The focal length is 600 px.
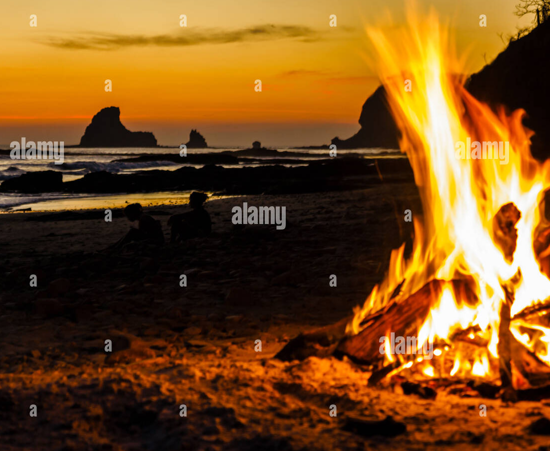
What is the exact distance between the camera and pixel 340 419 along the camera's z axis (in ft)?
12.9

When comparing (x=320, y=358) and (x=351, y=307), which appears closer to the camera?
(x=320, y=358)

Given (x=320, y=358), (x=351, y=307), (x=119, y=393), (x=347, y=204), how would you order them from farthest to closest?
(x=347, y=204)
(x=351, y=307)
(x=320, y=358)
(x=119, y=393)

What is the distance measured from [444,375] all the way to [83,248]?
8500 mm

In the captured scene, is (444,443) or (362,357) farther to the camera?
(362,357)

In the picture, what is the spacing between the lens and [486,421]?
3861 mm

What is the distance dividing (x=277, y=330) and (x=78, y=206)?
17.7 meters

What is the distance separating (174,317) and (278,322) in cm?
119

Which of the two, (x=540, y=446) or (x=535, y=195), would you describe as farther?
(x=535, y=195)

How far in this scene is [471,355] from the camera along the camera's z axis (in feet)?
15.6

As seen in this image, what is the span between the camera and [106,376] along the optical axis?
15.0ft

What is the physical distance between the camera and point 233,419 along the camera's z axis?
3860 mm

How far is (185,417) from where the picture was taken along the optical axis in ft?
12.7

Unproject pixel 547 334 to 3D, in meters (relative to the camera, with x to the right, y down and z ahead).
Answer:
(2.13, 0.85, 4.77)

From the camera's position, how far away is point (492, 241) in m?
5.00

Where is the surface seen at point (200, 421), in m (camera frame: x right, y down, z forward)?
(-0.48, 1.26, 3.83)

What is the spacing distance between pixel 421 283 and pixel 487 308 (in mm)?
628

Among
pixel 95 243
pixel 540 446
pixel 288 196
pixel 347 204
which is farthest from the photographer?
pixel 288 196

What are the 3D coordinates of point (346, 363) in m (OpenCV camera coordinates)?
(0.59, 1.12, 4.93)

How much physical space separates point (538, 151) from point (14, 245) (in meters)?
10.7

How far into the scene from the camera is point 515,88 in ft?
41.9

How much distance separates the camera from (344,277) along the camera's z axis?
8476 millimetres

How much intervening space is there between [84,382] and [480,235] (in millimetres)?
3384
